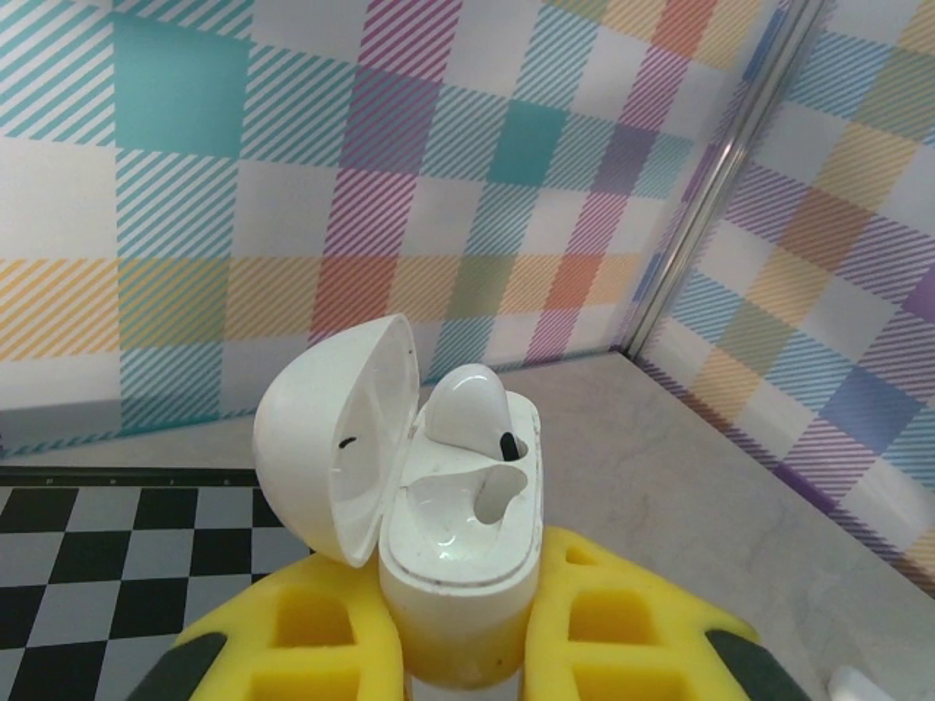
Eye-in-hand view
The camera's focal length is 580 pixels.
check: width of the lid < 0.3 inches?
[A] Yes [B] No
B
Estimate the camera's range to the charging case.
3 inches
